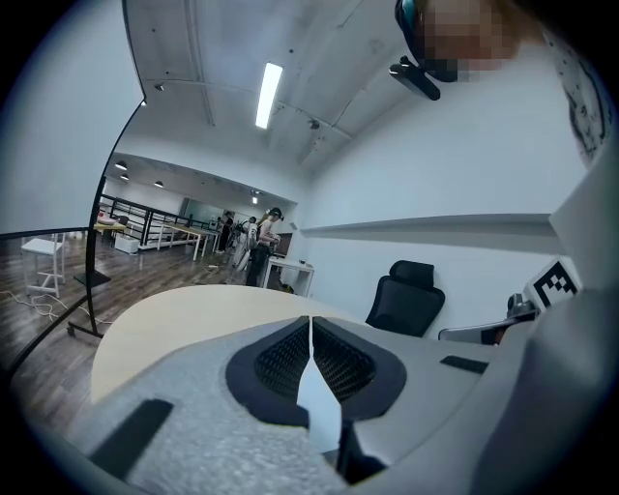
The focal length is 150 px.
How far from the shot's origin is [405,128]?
1108 millimetres

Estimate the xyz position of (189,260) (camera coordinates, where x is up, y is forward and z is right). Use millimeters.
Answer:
(-454, 3092, -2929)

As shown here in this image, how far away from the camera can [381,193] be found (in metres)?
1.302

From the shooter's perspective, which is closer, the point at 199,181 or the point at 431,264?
the point at 431,264

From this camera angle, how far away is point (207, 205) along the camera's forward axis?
13.675 ft

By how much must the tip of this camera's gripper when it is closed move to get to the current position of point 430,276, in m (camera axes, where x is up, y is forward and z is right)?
(-0.165, 0.638, 0.780)

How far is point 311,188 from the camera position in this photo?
135.52 inches

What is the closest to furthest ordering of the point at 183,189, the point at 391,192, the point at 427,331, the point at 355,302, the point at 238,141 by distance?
the point at 427,331
the point at 391,192
the point at 355,302
the point at 238,141
the point at 183,189

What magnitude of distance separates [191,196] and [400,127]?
5267 millimetres

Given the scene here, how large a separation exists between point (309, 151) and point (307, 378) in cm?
349.7

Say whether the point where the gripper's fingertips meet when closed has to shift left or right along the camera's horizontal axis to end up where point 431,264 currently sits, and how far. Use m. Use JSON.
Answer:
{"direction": "right", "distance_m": 0.889}

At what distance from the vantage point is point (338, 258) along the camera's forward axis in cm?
197.2

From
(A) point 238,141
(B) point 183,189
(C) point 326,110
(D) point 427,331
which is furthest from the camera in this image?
(B) point 183,189

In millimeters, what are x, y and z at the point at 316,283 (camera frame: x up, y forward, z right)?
(-678, 2347, 177)

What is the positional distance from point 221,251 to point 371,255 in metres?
5.125

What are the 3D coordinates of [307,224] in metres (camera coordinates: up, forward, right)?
(0.374, 3.040, 0.023)

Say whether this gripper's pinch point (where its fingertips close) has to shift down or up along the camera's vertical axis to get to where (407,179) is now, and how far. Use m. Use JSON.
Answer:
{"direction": "up", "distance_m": 0.592}

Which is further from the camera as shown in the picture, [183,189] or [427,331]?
[183,189]

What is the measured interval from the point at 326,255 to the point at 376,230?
1.000 metres

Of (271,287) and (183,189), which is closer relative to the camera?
(271,287)

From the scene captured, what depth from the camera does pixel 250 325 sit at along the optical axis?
463mm

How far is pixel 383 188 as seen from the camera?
1291 millimetres

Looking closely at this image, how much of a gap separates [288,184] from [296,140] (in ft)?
3.388

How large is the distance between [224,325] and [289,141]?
3.588 m

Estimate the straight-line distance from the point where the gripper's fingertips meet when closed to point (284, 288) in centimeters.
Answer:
340.6

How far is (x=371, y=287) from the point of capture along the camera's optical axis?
1313 millimetres

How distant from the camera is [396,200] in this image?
112.2 cm
